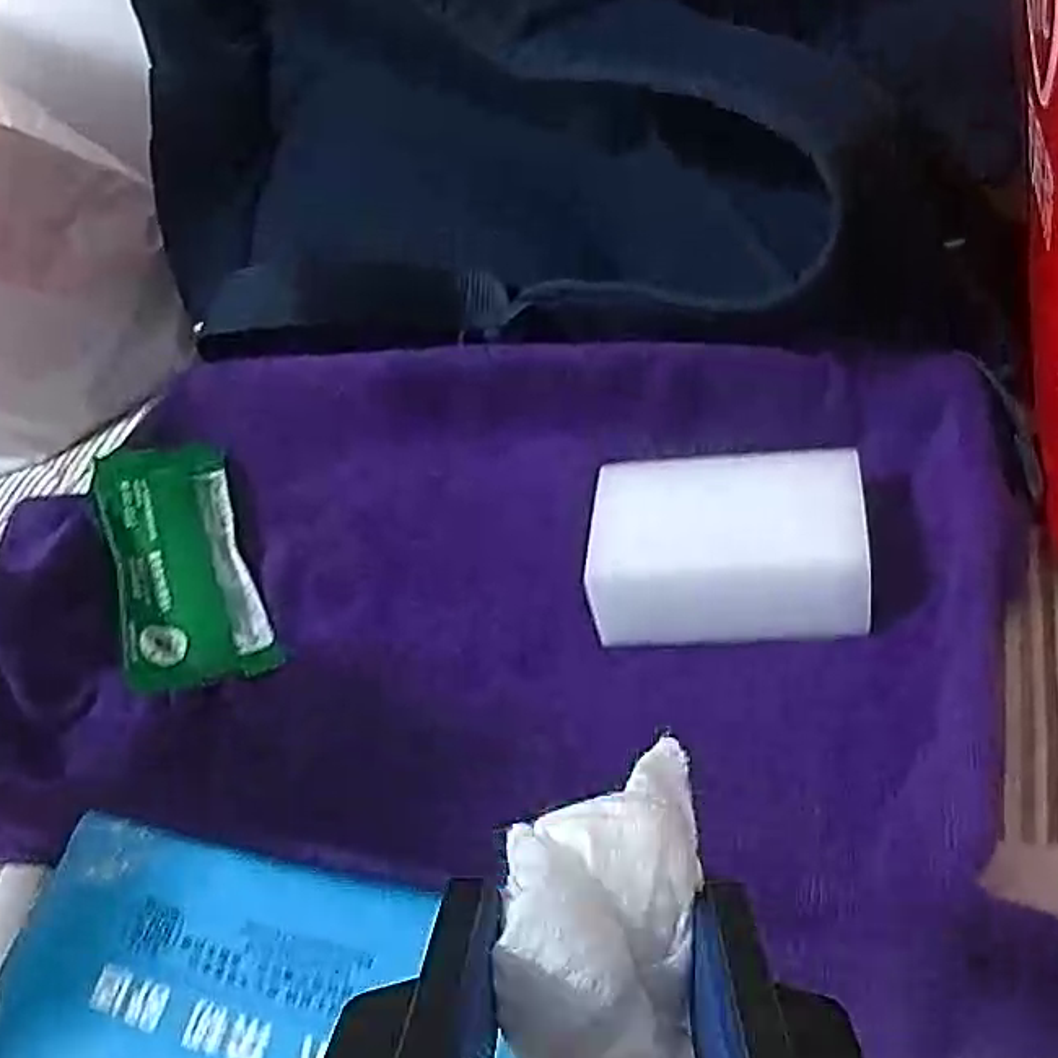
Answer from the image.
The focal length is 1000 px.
Pulling the white sponge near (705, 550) to centre it in the picture: is the leading edge its left or right side? Return JSON. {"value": "left"}
The arm nudges the blue tissue pack near (171, 975) directly toward the white sponge. In which image direction does the blue tissue pack near (171, 975) move, right or left? Return JSON. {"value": "right"}
If both were the same real size, which would look bigger in the photo: the white sponge or the white tissue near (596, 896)? Return JSON. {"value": "the white tissue"}
If the robot shifts sideways to the camera's left, does it go toward or away from the green wipes pack near (189, 601)? Return JSON. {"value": "toward"}
Taking error as where the robot ended minus where it should be, in image x increasing rightward: if it should be at the green wipes pack near (189, 601) but ended at the white tissue, is the error positive or negative? Return JSON. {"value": "positive"}
If someone wrongly assumed the white sponge and the white tissue were equally far from the camera, would they overestimate or underestimate how big the white tissue is compared with the white sponge? Return JSON. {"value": "overestimate"}
